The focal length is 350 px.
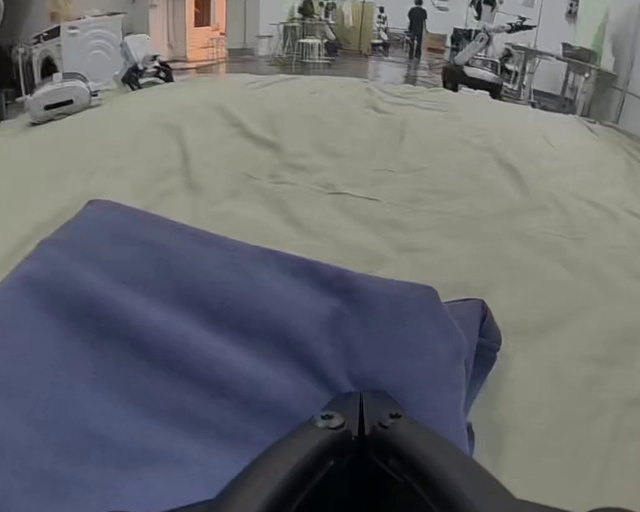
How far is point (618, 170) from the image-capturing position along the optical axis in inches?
16.68

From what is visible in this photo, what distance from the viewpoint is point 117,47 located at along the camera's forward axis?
6.955ft

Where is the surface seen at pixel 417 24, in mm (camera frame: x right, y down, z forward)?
(1652, -4200, 5329)

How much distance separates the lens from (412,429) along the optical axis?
0.08 meters

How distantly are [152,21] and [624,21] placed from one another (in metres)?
7.81

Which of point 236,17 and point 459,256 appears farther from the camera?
point 236,17

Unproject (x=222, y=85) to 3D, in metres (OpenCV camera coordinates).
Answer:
(-0.257, -0.425, 0.814)

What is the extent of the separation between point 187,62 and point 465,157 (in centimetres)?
716.7

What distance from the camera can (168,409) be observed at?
0.418 feet

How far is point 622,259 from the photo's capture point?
0.23m

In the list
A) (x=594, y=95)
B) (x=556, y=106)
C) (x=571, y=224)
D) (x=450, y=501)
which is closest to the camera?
(x=450, y=501)

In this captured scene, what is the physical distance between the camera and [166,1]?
18.889 feet

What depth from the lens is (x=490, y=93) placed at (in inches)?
128.76

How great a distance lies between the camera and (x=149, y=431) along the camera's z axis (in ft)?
0.40

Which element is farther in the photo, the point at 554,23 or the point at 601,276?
the point at 554,23

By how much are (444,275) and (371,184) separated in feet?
0.45

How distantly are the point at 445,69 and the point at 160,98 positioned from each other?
145.28 inches

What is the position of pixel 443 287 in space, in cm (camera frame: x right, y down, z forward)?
(7.6, 2.0, 20.9)

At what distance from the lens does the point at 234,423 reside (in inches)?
4.92

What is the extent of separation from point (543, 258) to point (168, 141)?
17.56 inches

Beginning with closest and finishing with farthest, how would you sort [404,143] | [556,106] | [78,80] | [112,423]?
1. [112,423]
2. [404,143]
3. [78,80]
4. [556,106]

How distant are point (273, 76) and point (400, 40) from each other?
6.36m

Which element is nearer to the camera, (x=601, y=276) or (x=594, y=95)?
(x=601, y=276)
